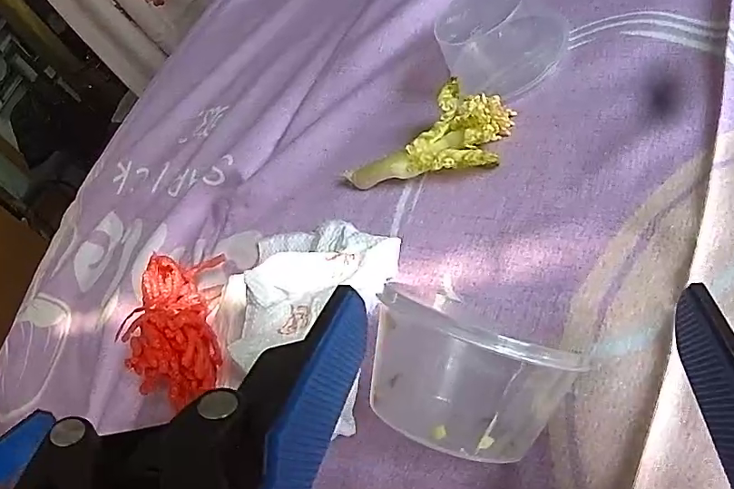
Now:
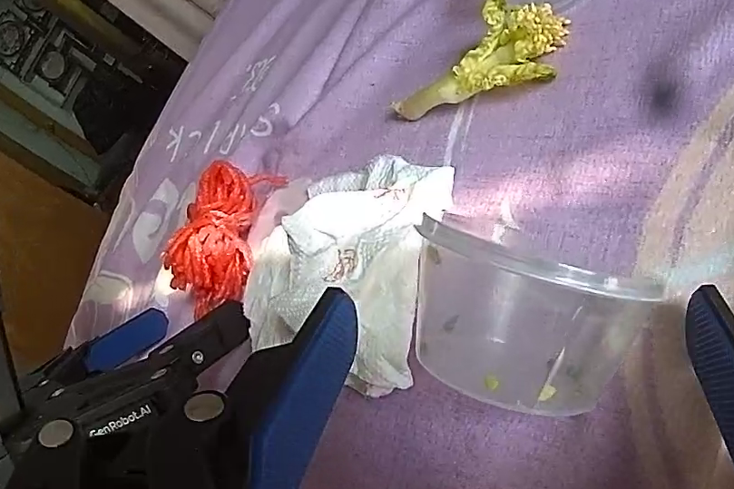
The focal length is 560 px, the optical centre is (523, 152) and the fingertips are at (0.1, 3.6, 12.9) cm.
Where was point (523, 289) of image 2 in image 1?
[464, 353]
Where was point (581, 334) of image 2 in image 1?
[515, 395]
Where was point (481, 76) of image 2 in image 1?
[431, 157]
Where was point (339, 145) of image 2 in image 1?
[290, 205]
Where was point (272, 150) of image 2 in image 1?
[222, 199]
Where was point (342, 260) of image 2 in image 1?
[294, 315]
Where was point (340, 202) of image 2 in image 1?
[295, 262]
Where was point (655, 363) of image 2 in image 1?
[578, 423]
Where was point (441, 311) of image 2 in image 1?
[389, 368]
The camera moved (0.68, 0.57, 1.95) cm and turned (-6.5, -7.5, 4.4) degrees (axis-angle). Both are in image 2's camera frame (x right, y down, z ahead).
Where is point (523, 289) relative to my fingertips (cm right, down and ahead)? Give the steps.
In image 1: (464, 353)
Lens distortion: small
With the camera's turn undone = (464, 353) rotated by (6.5, 7.5, -4.4) degrees = (551, 284)
Disparity in x = 551 - 523 = 28 px
Pixels from centre = 551 - 523 = 28 px
Depth = (focal length × move right - pixels from centre × move ahead) / disparity = (560 × 0.68 - 28 × 1.95) / 28 = (380.8 - 54.6) / 28 = 326.2 / 28 = 11.7 cm
Right of the camera = (x - centre x) × depth / focal length = (523 - 523) × 11.7 / 560 = 0.0 cm
Down from the camera = (y - centre y) × depth / focal length = (289 - 152) × 11.7 / 560 = 2.9 cm
From the fingertips = (right, down, depth) - fingertips = (0.0, 2.9, 11.7) - (0.1, 3.6, 12.9) = (-0.1, -0.7, -1.2) cm
If I closed now, would that point be between the fingertips? maybe
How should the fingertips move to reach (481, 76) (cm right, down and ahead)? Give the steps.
In image 1: (431, 157)
Lens distortion: small
With the camera's turn undone = (431, 157) rotated by (6.5, 7.5, -4.4) degrees = (503, 98)
Disparity in x = 503 - 481 = 22 px
Pixels from centre = 503 - 523 = -20 px
Depth = (focal length × move right - pixels from centre × move ahead) / disparity = (560 × 0.68 - (-20) × 1.95) / 22 = (380.8 - (-39)) / 22 = 419.8 / 22 = 19.1 cm
Right of the camera = (x - centre x) × depth / focal length = (481 - 523) × 19.1 / 560 = -1.4 cm
Down from the camera = (y - centre y) × depth / focal length = (76 - 152) × 19.1 / 560 = -2.6 cm
From the fingertips = (right, down, depth) - fingertips = (-1.4, -2.6, 19.1) - (0.1, 3.6, 12.9) = (-1.5, -6.2, 6.2) cm
If I closed now, would that point be between the fingertips? no
